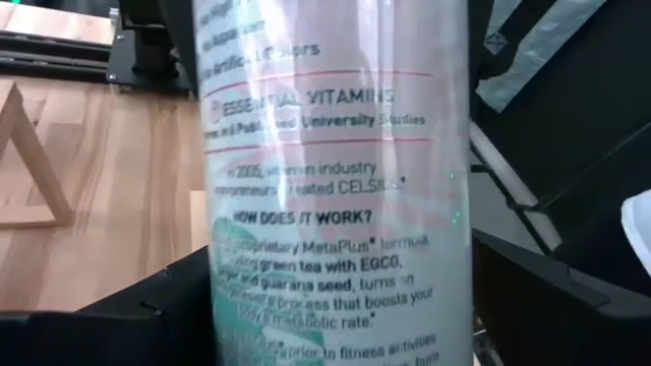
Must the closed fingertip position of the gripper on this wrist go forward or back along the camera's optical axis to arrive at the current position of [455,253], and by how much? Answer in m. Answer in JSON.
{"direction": "back", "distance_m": 0.042}

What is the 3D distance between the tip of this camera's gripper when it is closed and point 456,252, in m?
0.045

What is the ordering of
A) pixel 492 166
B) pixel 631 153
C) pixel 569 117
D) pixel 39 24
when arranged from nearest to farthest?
pixel 39 24
pixel 631 153
pixel 569 117
pixel 492 166

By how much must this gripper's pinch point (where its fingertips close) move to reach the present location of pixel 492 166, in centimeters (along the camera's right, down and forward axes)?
(111.7, -15.2, 212.8)

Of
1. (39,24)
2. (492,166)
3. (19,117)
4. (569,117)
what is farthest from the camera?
(492,166)

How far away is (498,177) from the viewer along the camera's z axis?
7.158ft

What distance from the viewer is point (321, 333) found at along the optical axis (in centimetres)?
5.9

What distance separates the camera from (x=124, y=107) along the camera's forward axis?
1.569 feet

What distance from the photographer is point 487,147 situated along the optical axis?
234.5 centimetres

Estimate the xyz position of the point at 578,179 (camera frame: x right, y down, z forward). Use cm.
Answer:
(138.1, -3.4, 179.6)

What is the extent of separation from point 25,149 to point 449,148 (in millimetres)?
332

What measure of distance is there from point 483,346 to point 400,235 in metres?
0.429

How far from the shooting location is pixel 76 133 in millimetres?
427

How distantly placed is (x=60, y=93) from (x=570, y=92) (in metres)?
2.266

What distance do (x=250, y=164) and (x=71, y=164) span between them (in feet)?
1.479

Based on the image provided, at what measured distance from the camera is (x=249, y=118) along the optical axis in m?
0.061

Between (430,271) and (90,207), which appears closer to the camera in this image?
(430,271)

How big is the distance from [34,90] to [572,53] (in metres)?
2.333

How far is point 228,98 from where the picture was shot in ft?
0.210

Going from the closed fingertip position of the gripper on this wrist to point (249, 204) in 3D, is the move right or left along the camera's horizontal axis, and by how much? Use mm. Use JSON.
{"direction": "left", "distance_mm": 25}

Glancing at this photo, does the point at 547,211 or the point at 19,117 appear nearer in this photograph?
the point at 19,117

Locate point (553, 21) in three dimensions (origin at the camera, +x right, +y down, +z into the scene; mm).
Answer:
(1249, -905, 1799)

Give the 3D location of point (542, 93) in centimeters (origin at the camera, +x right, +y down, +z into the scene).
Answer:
(131.9, -56.8, 200.1)

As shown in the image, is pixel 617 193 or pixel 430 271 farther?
pixel 617 193

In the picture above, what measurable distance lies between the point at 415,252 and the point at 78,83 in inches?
23.24

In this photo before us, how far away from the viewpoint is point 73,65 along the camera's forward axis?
1.575 ft

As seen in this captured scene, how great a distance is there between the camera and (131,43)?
53.4 cm
